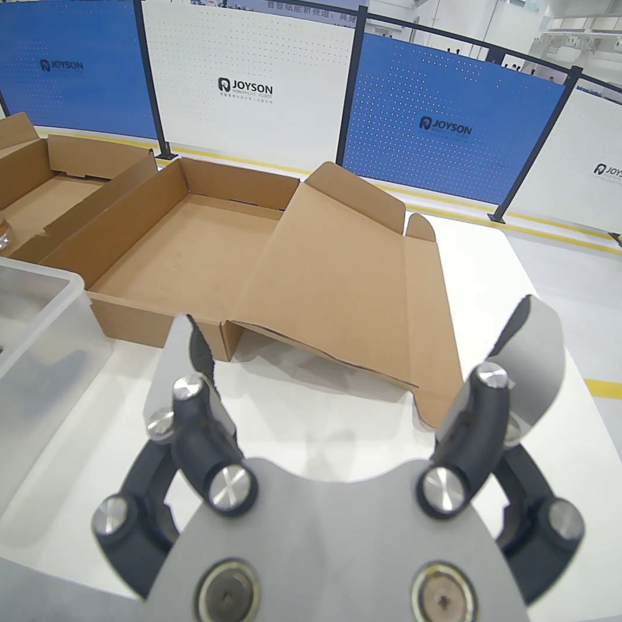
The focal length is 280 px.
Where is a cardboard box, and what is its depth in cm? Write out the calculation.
Position in the image: (327, 275)
Endpoints: (98, 215), (449, 313)
Size in the image = √((449 − 98)² + (313 − 215)²) = 364 px
Real size ≈ 48.2 cm
Distance = focal length × real size / size in the image = 280 × 48.2 / 364 = 37.1 cm
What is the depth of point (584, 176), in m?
2.187
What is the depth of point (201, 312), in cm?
33.8
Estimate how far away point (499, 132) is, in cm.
206.1
